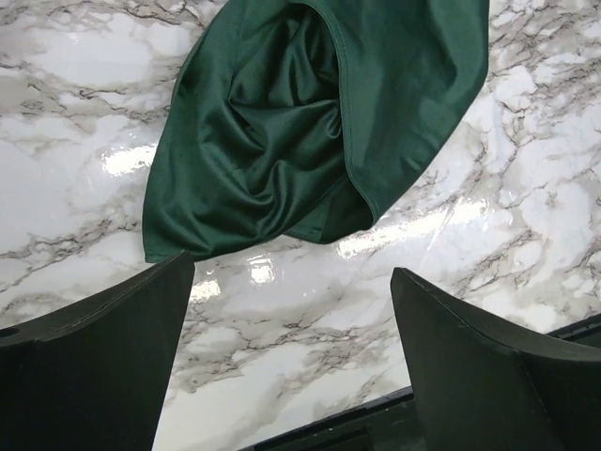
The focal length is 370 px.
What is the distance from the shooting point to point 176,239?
0.926ft

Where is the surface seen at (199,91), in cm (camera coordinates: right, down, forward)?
(-7.4, -9.9, 26.1)

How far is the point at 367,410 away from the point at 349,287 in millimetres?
128

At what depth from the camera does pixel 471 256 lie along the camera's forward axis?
0.355 meters

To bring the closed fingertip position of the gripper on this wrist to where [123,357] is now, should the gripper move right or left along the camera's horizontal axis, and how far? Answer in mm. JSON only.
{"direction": "left", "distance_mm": 41}

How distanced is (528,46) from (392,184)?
189 millimetres

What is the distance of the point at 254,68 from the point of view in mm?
272

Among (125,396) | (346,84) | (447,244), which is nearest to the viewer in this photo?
(125,396)

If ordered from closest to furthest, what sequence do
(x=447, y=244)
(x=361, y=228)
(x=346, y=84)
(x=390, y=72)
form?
1. (x=346, y=84)
2. (x=390, y=72)
3. (x=361, y=228)
4. (x=447, y=244)

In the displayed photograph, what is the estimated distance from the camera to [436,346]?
9.8 centimetres

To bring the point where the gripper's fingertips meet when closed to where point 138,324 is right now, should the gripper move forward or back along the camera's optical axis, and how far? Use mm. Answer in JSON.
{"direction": "back", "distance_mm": 44}

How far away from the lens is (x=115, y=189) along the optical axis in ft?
0.923

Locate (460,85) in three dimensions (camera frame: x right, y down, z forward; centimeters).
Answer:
(13.0, -11.9, 30.2)

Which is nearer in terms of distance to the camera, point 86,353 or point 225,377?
point 86,353

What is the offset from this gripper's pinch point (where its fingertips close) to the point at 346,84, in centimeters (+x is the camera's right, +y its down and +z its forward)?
(3.5, -11.7, 9.7)

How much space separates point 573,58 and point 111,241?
0.446 metres

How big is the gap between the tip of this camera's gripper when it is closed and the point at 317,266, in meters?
0.177

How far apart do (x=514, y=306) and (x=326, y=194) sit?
23.6cm

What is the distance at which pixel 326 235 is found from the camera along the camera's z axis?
316 millimetres

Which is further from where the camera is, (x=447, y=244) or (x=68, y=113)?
(x=447, y=244)

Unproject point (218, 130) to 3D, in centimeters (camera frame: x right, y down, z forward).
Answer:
(-6.1, -7.2, 26.5)

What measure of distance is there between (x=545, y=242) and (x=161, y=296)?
0.384 meters

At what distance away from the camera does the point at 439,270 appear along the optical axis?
350 mm

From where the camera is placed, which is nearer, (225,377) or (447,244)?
(225,377)

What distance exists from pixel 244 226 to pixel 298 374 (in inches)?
5.78

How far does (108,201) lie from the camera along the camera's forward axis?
28.2 cm

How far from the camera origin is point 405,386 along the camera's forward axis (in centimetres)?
36.3
